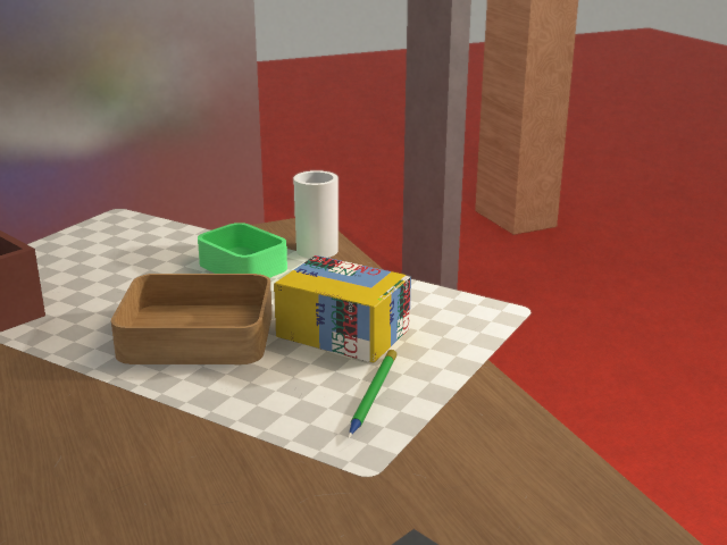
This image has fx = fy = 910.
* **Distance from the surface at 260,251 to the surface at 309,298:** 16.0cm
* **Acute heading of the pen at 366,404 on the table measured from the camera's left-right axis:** 74 degrees
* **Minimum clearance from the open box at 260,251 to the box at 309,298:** 8.5cm
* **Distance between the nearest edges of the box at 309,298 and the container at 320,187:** 11.9cm
